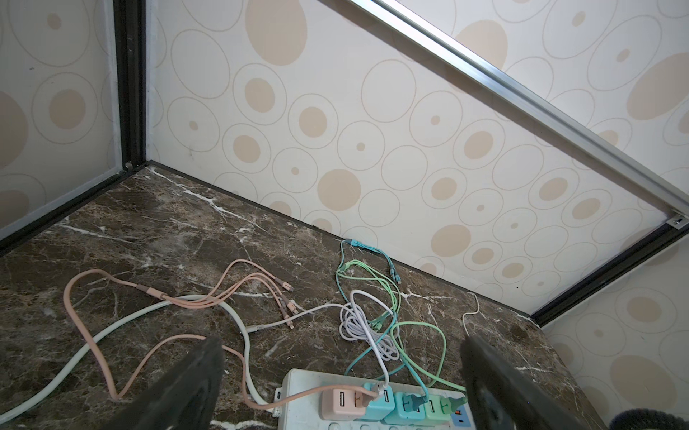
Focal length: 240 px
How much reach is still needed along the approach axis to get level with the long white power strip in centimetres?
9.2 cm
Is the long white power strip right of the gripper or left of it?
left
